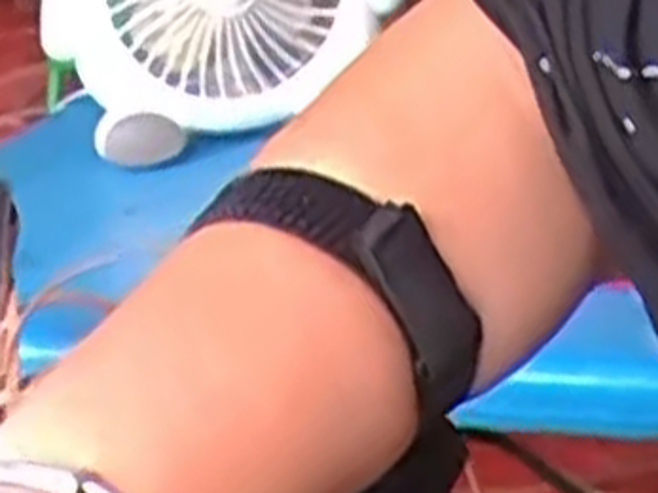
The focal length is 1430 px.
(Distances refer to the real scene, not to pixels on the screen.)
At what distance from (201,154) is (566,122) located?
69.3cm

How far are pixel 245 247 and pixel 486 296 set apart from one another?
0.214ft

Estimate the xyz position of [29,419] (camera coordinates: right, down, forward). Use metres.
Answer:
(-0.064, 0.037, 0.303)

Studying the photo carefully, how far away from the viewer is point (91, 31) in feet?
3.387

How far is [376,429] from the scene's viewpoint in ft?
1.130

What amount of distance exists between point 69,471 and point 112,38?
2.577ft

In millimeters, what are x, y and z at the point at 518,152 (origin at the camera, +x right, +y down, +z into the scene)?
(49, -24, 372)

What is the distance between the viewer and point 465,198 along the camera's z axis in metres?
0.364

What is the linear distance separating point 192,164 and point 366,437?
715 millimetres

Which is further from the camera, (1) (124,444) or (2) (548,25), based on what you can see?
(2) (548,25)

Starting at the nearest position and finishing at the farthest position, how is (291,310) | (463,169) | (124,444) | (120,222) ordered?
(124,444), (291,310), (463,169), (120,222)

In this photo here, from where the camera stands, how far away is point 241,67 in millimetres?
1078

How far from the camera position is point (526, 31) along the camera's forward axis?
0.379 m

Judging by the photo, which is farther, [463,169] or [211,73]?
[211,73]

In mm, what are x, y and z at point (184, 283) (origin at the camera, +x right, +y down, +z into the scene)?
(-35, 9, 344)

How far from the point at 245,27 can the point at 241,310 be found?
766 millimetres

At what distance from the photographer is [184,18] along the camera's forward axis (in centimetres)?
105.4

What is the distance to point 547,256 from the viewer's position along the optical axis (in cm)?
37.9

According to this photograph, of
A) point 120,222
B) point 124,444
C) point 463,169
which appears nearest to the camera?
point 124,444

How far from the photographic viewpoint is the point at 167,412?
1.010 ft

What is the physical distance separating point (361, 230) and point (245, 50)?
749 mm

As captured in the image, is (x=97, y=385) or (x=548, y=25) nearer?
(x=97, y=385)

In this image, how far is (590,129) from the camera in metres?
0.366
